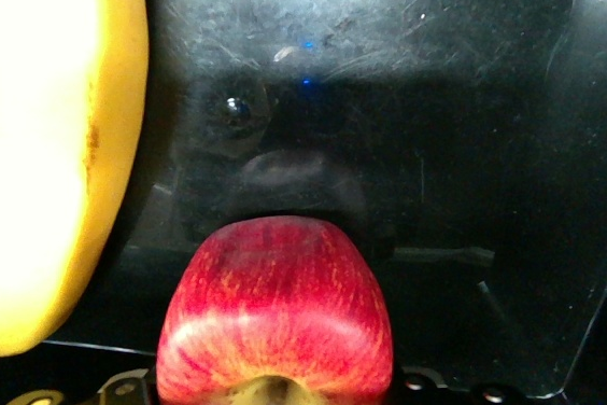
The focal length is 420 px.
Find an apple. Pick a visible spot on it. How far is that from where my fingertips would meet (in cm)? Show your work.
Where the fingertips would meet: at (282, 343), depth ≈ 16.4 cm
Apple: at (276, 347), depth ≈ 9.7 cm
Ahead = object depth - fingertip depth = 9.7 - 16.4 = -6.7 cm
Right of the fingertips ≈ 0.3 cm
Down from the fingertips ≈ -2.5 cm
Straight-line distance = sqrt(ahead^2 + right^2 + down^2) = sqrt((-6.7)^2 + 0.3^2 + (-2.5)^2) = 7.2 cm
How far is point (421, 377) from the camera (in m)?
0.117
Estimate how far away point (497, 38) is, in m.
0.129
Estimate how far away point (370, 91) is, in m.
0.136
